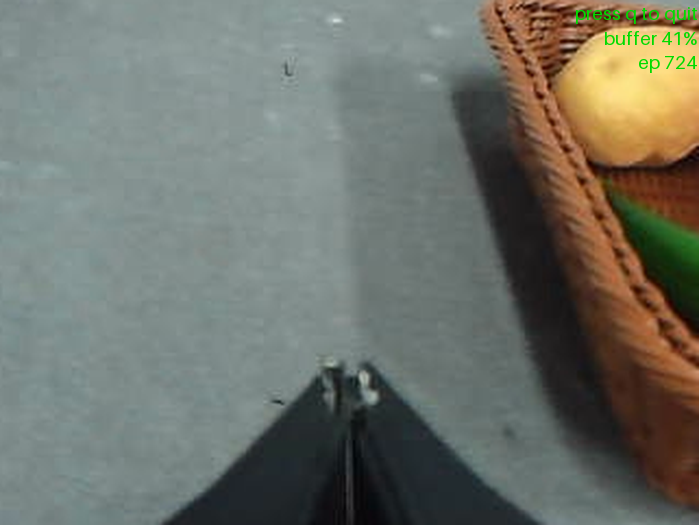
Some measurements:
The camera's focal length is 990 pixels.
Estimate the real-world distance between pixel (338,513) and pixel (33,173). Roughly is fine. 0.30 meters
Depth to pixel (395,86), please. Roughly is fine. 0.50 meters
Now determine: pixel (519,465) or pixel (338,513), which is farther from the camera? pixel (519,465)
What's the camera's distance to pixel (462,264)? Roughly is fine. 0.38 meters
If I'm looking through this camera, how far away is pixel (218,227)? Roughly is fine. 0.37 meters
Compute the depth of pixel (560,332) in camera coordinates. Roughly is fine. 0.35 meters
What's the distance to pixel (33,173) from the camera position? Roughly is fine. 0.38 meters
